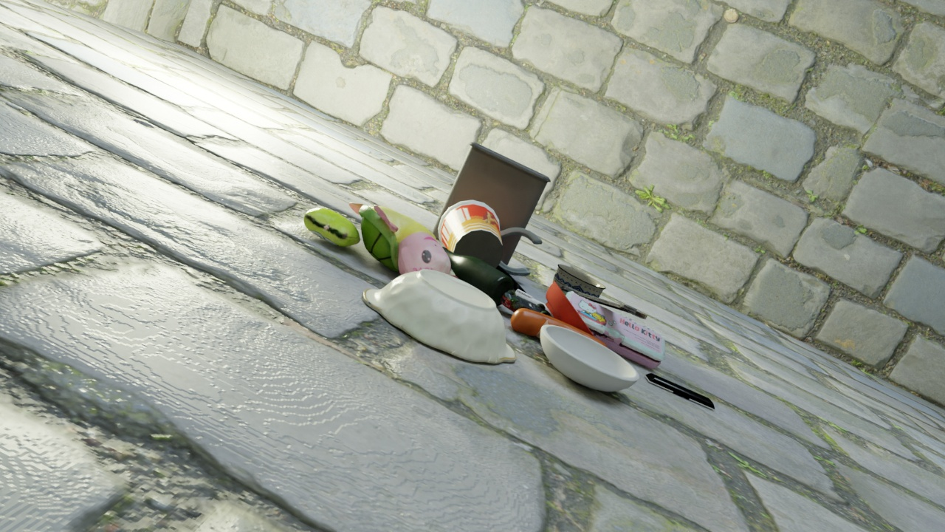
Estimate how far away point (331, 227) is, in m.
1.030
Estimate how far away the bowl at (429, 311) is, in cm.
88.1
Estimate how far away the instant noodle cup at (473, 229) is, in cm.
130.4
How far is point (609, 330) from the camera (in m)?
1.192
